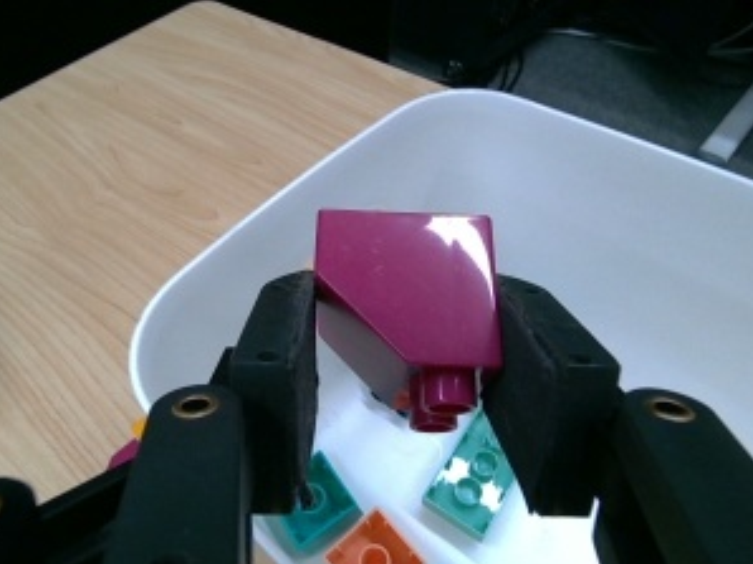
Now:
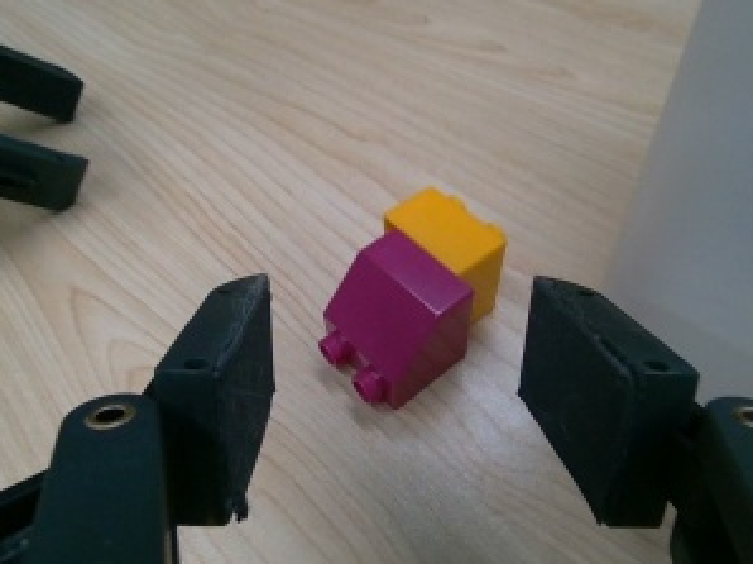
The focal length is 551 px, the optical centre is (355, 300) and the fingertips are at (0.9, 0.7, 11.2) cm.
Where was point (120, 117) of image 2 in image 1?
out of view
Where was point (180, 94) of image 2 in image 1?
[28, 291]
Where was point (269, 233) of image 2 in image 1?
[81, 418]
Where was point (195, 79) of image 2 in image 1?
[41, 276]
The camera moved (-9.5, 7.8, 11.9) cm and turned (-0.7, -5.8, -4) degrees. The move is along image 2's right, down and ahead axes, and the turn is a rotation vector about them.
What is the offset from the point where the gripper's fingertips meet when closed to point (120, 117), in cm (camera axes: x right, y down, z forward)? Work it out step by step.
In image 1: out of view, so can't triangulate
Depth ≈ 26.5 cm
Right of the camera = (x - centre x) * depth / focal length = (120 - 355) * 26.5 / 551 = -11.3 cm
Down from the camera = (y - centre y) * depth / focal length = (117 - 300) * 26.5 / 551 = -8.8 cm
Offset = (right, down, depth) - fingertips = (-11.3, -8.8, 26.5) - (0.9, 0.7, 11.2) = (-12.2, -9.5, 15.3) cm
Between the fingers? no
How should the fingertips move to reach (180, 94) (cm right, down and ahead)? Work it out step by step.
In image 1: (28, 291)
Lens distortion: small
Without the rotation = (28, 291) rotated by (0.7, 5.8, 4) degrees = (101, 265)
Disparity in y = 265 - 94 = 171 px
Pixels from centre = 265 - 300 = -35 px
Depth = (focal length * move down - pixels from centre * move ahead) / disparity = (551 * 7.8 - (-35) * 11.9) / 171 = (4297.8 - (-416.5)) / 171 = 4714.3 / 171 = 27.6 cm
Right of the camera = (x - centre x) * depth / focal length = (180 - 355) * 27.6 / 551 = -8.8 cm
Down from the camera = (y - centre y) * depth / focal length = (94 - 300) * 27.6 / 551 = -10.3 cm
Offset = (right, down, depth) - fingertips = (-8.8, -10.3, 27.6) - (0.9, 0.7, 11.2) = (-9.7, -11.0, 16.4) cm
Between the fingers? no
